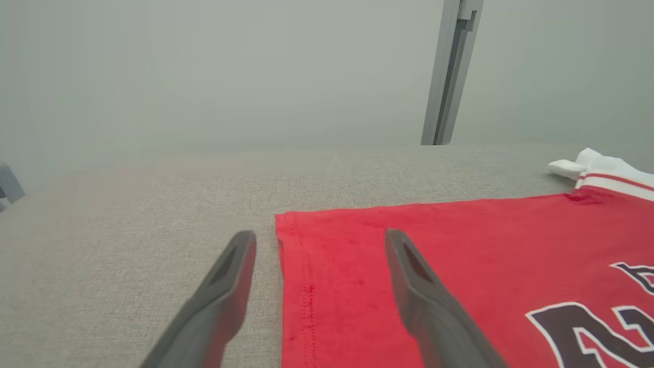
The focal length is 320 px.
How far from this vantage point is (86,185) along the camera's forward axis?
13.57 inches

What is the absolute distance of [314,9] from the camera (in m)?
0.596

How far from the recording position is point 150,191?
32.1 centimetres

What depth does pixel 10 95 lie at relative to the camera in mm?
633

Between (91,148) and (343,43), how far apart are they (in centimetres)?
57.1

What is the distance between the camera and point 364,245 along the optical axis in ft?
0.753

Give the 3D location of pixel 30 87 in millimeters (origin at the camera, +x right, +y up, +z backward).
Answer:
(-580, 191, -628)

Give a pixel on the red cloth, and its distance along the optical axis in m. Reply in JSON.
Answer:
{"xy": [353, 306], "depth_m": 0.183}

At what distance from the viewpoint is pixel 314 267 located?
210 millimetres

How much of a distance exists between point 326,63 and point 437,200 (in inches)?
17.22

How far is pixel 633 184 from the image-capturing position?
0.267 metres

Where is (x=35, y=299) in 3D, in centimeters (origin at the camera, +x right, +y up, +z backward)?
(-19.5, -7.6, -20.2)

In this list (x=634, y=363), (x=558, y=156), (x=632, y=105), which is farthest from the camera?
(x=632, y=105)

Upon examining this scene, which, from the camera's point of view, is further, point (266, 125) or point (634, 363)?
point (266, 125)

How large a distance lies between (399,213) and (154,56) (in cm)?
58.0

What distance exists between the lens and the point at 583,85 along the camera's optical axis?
676 mm

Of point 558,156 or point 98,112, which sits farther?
point 98,112

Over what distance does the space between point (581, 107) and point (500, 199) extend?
1.987ft
